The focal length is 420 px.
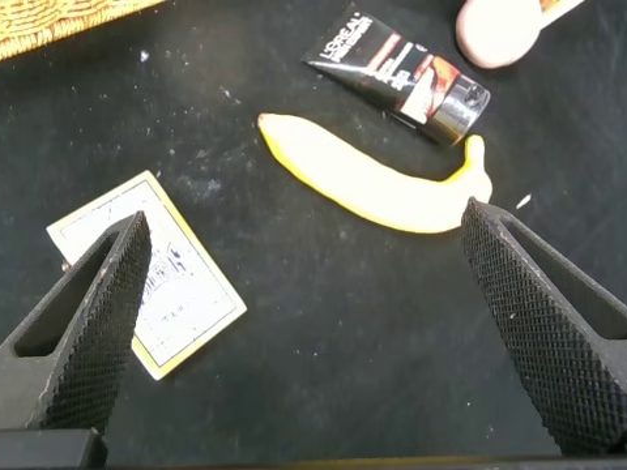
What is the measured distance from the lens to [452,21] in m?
0.39

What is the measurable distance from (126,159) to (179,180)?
33 millimetres

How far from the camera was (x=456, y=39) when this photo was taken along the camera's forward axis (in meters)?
0.38

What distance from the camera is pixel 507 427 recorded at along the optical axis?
1.018 feet

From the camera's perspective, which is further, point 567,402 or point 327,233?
point 327,233

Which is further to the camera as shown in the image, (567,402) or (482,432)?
(482,432)

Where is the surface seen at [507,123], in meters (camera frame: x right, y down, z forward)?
(0.168, -0.098, 0.386)

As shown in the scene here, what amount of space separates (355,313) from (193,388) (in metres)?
0.11

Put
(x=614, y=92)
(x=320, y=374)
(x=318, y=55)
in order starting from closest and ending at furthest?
(x=320, y=374)
(x=318, y=55)
(x=614, y=92)

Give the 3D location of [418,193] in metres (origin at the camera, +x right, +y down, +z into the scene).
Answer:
(0.069, -0.027, 0.289)

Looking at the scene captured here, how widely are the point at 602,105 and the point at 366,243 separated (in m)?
0.33

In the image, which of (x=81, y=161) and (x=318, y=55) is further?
(x=318, y=55)

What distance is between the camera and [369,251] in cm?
29.4

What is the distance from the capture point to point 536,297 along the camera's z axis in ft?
0.30

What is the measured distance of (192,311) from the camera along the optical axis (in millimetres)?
220

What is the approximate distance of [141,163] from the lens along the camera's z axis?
24.0 cm

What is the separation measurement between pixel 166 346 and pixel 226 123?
144mm

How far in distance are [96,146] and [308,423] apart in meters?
0.20

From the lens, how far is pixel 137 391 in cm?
21.4

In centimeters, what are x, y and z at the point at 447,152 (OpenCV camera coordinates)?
(10.5, -6.6, 34.7)

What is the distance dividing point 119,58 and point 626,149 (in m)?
0.47

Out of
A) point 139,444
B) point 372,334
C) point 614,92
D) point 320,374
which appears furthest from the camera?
point 614,92

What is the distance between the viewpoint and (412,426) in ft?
0.91
